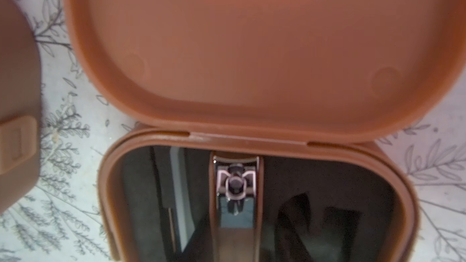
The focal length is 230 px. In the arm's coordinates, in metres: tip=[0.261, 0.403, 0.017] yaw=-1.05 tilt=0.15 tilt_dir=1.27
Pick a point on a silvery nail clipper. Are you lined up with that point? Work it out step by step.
Silvery nail clipper: pixel (236, 181)
Spot straight below the gripper: (244, 233)
Error right in the picture ~ -0.002 m
Error up in the picture ~ 0.030 m
Picture right, in the arm's axes = (cos(yaw), sin(yaw)) = (cos(-1.05), sin(-1.05)) = (0.498, -0.867)
Picture up, in the arm's axes = (-sin(yaw), cos(yaw)) = (0.867, 0.498)
Move = error right * picture right + error up * picture up = -0.002 * (0.498, -0.867) + 0.030 * (0.867, 0.498) = (0.025, 0.017) m
Target = tip + move = (0.261, 0.403) + (0.025, 0.017) = (0.286, 0.420) m
Length of the move = sqrt(0.025**2 + 0.017**2) = 0.030 m
Lined up (within 0.02 m)? 0.030 >= 0.02, so no
